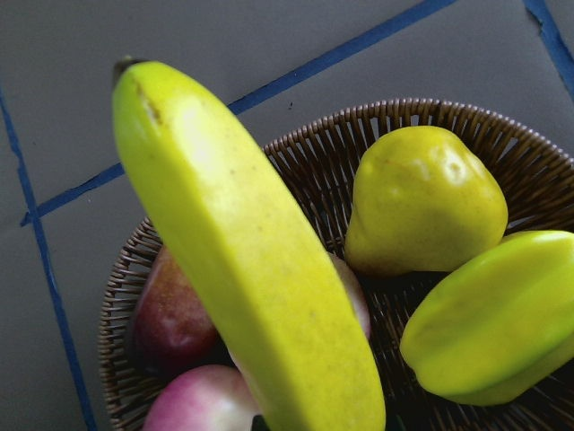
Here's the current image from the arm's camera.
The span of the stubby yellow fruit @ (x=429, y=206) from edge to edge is 6.8 cm.
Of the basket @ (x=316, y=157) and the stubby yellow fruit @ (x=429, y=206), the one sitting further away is the basket.
